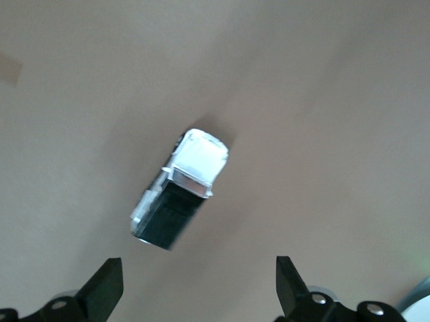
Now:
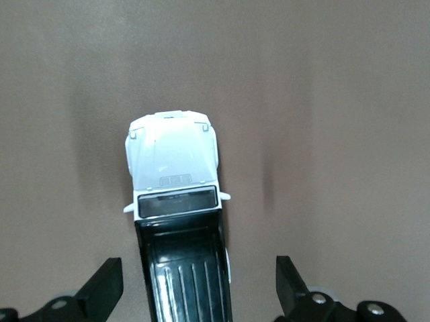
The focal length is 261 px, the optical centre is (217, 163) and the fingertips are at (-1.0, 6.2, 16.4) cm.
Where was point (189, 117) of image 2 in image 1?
[220, 148]
